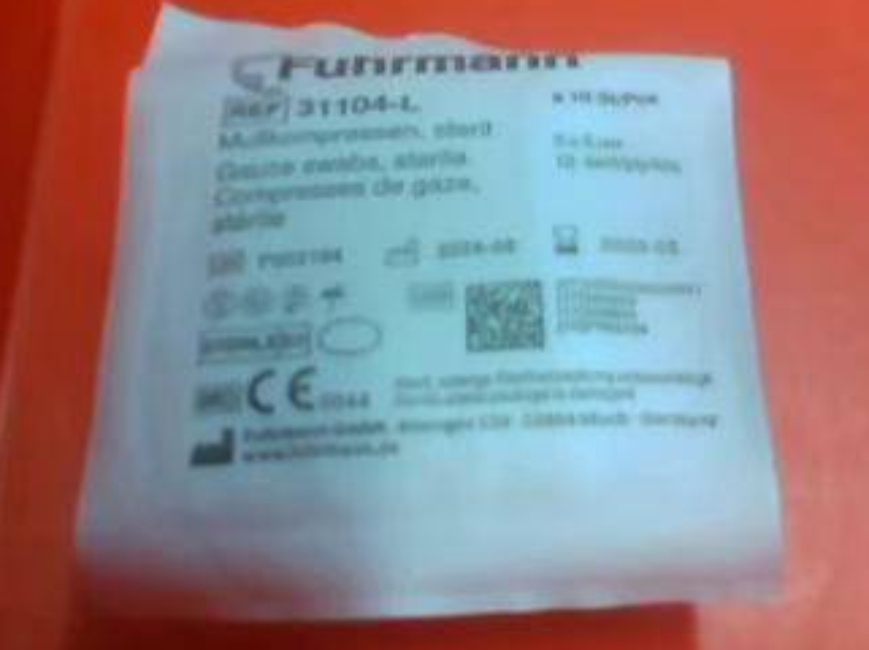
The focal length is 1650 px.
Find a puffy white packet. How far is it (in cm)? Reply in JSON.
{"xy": [426, 369], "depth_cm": 17.0}
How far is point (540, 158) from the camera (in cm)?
18.4
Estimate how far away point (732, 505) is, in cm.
16.2
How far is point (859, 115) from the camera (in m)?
0.23
